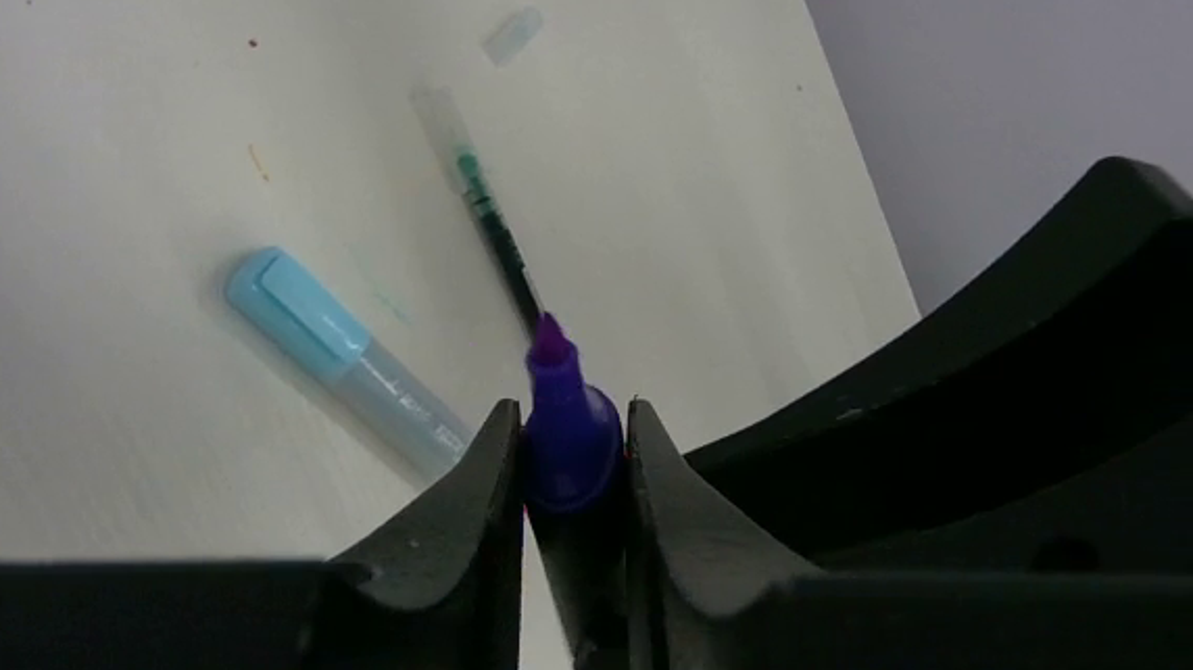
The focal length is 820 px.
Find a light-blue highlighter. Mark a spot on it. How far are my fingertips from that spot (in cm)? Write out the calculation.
Where the fingertips would meet: at (571, 420), depth ≈ 14.9 cm
Light-blue highlighter: at (274, 293), depth ≈ 25.4 cm
Ahead = object depth - fingertip depth = 25.4 - 14.9 = 10.5 cm
Right of the fingertips ≈ -9.4 cm
Down from the fingertips ≈ -2.6 cm
Straight-line distance = sqrt(ahead^2 + right^2 + down^2) = sqrt(10.5^2 + (-9.4)^2 + (-2.6)^2) = 14.3 cm
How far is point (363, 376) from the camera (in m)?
0.274
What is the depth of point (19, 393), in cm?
20.9
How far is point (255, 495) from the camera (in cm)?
25.0
